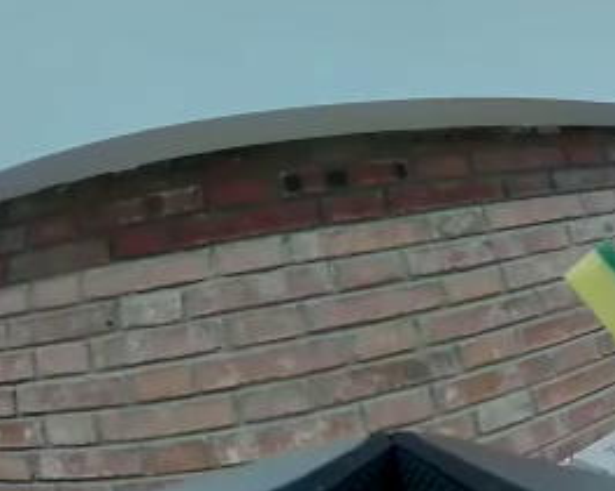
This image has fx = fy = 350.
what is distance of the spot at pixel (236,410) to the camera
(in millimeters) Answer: It's about 517 mm away.
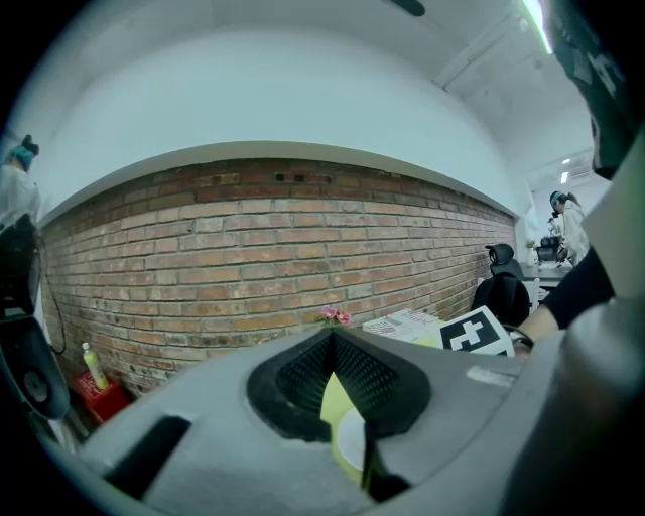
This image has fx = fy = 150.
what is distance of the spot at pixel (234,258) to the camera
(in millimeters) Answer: It's about 474 mm away.
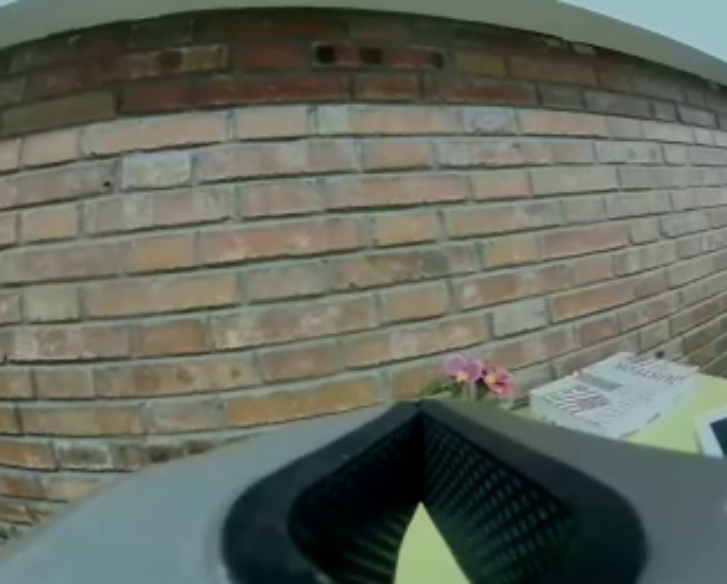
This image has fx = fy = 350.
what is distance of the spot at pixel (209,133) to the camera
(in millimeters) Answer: It's about 459 mm away.
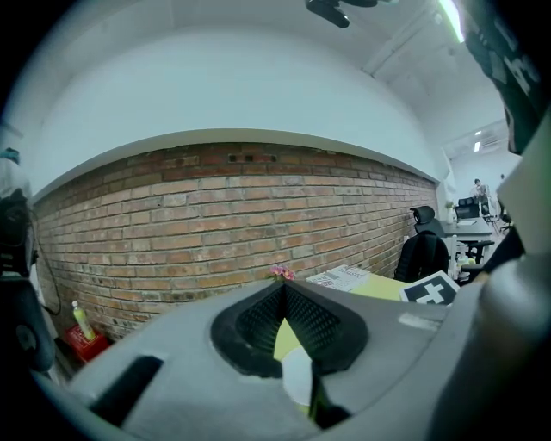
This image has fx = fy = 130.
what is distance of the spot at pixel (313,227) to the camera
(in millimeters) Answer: It's about 630 mm away.
